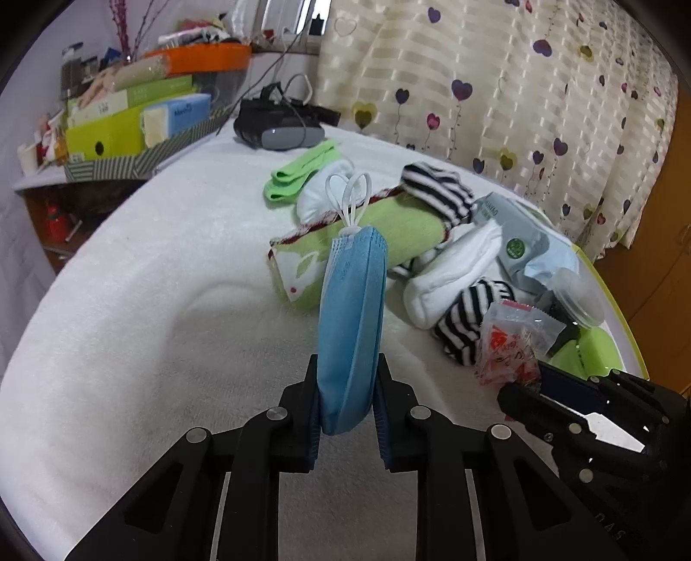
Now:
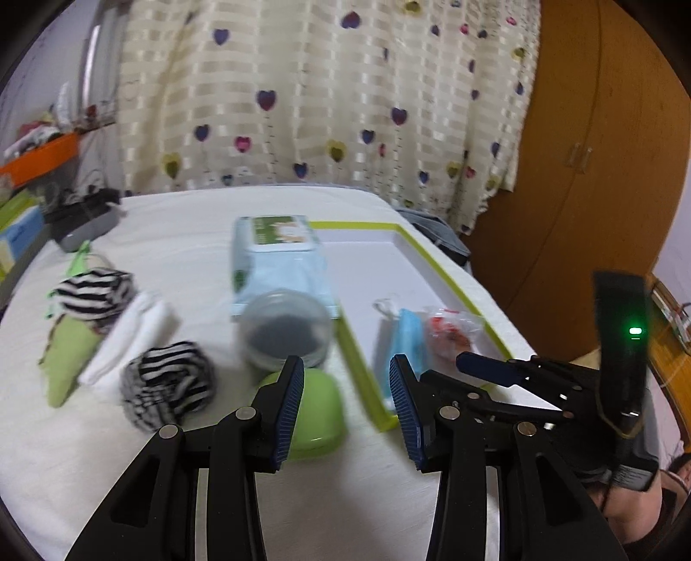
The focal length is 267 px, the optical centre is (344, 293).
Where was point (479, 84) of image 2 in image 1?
[625, 141]
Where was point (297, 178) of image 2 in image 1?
[473, 172]
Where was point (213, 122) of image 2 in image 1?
[413, 91]
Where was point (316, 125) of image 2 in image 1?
[498, 130]
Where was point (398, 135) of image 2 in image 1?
[555, 164]
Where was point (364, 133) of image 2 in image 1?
[535, 153]
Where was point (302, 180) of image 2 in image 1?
[480, 175]
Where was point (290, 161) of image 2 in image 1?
[472, 154]
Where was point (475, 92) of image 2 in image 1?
[621, 147]
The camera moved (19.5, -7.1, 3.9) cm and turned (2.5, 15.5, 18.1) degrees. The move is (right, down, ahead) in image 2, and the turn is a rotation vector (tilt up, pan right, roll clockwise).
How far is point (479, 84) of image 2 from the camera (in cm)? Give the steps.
Match in image 1: (625, 141)
Lens distortion: too large to triangulate
Estimated depth ≈ 64.1 cm
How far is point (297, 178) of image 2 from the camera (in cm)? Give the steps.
Match in image 1: (473, 172)
Lens distortion: too large to triangulate
Estimated depth ≈ 68.2 cm
